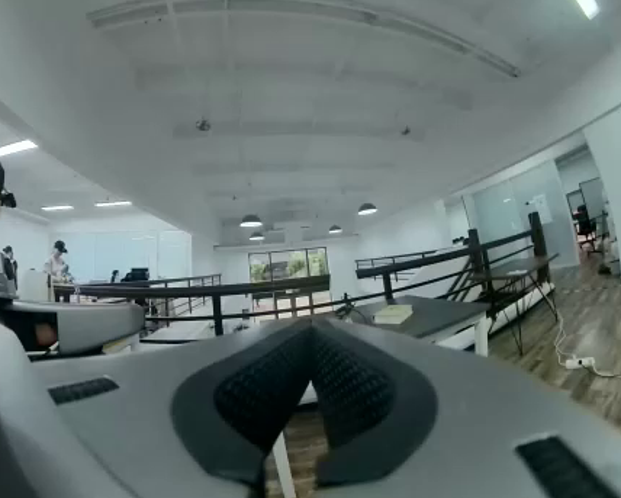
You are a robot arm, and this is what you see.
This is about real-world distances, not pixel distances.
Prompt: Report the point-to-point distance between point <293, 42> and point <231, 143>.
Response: 2.29 m

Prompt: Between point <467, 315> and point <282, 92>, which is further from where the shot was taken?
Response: Point <282, 92>

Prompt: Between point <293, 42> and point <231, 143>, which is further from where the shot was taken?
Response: Point <231, 143>

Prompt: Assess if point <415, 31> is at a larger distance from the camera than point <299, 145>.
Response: No

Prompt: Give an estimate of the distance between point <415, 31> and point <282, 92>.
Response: 1.91 m

